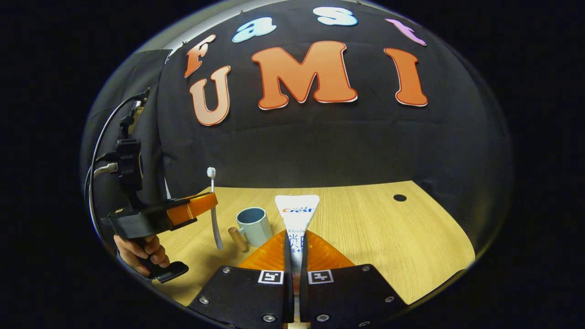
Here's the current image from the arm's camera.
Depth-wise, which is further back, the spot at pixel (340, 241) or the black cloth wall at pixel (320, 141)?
The black cloth wall at pixel (320, 141).
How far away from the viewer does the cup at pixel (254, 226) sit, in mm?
281 millimetres.
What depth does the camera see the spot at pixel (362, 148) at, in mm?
486 millimetres.
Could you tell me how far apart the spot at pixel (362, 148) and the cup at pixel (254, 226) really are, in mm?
449 millimetres.
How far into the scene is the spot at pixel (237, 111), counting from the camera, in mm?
531 millimetres.
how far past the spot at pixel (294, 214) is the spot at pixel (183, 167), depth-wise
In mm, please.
546 millimetres.
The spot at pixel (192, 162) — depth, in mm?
701 millimetres.
